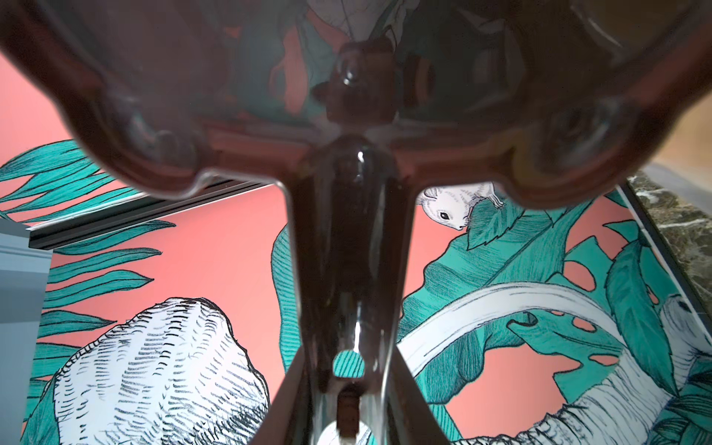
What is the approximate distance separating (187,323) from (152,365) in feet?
0.23

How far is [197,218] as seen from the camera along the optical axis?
1.492 feet

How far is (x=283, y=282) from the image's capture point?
15.96 inches

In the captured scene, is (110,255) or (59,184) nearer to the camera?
(59,184)

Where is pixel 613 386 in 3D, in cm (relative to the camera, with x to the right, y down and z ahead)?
(34.7, 21.0, 32.7)

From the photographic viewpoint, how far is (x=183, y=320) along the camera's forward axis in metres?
0.40

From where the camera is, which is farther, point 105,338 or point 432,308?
point 105,338

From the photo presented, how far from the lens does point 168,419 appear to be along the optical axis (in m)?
0.36

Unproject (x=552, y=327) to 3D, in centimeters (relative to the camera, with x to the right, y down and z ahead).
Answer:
(28.7, 14.8, 35.1)

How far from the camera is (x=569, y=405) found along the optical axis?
1.067 feet

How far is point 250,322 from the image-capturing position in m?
0.39

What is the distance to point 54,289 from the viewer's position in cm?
43.1

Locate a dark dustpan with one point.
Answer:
[347,96]

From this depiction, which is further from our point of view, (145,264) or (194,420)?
(145,264)

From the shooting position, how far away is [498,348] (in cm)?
35.0

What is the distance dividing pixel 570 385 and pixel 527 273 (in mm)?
139

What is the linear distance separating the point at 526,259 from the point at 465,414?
0.22 meters

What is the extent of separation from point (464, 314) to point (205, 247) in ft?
1.42
